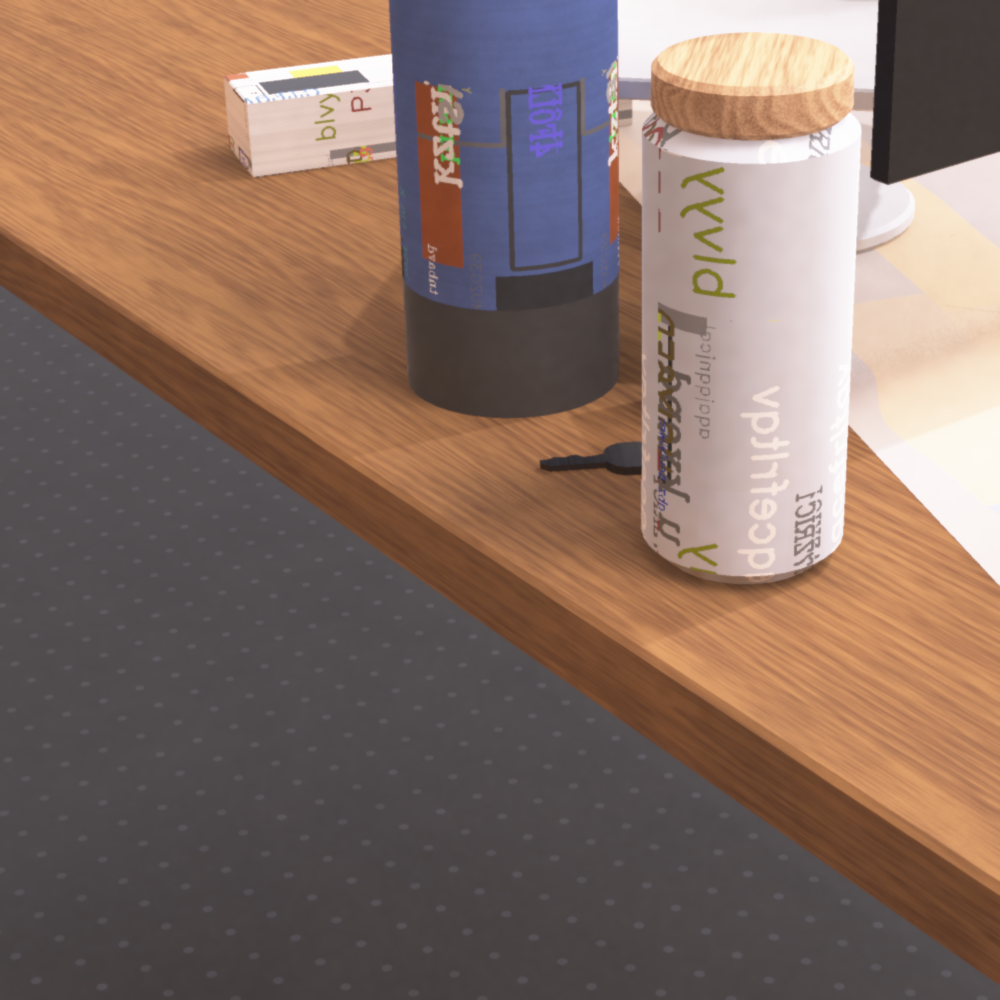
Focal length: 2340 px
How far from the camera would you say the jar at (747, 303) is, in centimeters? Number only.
65.0
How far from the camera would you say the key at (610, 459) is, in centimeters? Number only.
76.8
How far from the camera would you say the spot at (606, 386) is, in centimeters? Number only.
82.0
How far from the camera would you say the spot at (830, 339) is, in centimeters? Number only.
66.5
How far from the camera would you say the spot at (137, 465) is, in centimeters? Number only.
216.9
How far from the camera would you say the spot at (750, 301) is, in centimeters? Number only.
65.0
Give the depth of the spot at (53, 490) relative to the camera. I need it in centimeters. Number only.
212.8
